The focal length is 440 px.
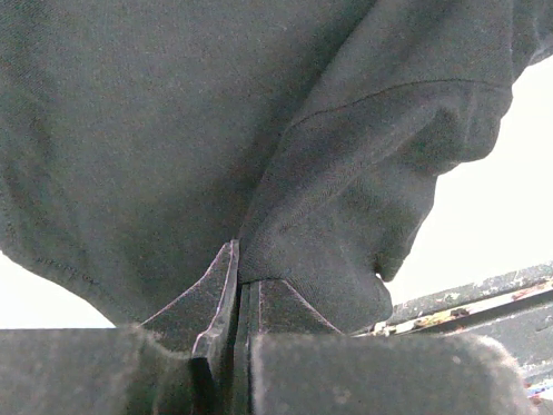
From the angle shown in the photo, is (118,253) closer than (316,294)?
No

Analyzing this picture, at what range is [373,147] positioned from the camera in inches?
6.09

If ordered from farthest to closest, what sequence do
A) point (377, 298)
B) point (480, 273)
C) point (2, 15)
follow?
1. point (480, 273)
2. point (377, 298)
3. point (2, 15)

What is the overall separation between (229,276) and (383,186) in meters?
0.083

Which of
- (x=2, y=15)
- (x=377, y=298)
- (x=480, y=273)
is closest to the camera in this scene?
(x=2, y=15)

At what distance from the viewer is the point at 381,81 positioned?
15.9 centimetres

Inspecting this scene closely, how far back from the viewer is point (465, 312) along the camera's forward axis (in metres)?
0.242

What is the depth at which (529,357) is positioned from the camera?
260 mm

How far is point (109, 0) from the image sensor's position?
148mm

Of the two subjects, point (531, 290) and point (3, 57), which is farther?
point (531, 290)

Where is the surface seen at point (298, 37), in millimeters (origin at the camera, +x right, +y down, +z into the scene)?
(8, -65, 165)

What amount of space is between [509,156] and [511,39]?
0.204 feet

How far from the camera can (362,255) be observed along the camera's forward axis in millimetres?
176

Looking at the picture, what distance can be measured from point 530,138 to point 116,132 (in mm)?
186

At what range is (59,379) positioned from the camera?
1.25 inches

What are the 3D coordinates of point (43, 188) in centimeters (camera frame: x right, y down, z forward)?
(-9.1, -0.7, 16.8)

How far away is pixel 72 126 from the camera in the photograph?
6.28 inches

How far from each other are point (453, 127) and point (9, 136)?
165mm

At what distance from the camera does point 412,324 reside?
23.7 centimetres

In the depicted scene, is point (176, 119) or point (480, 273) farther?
point (480, 273)

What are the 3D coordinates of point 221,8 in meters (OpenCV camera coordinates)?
(-0.020, -0.072, 0.156)

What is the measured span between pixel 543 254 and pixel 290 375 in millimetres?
248
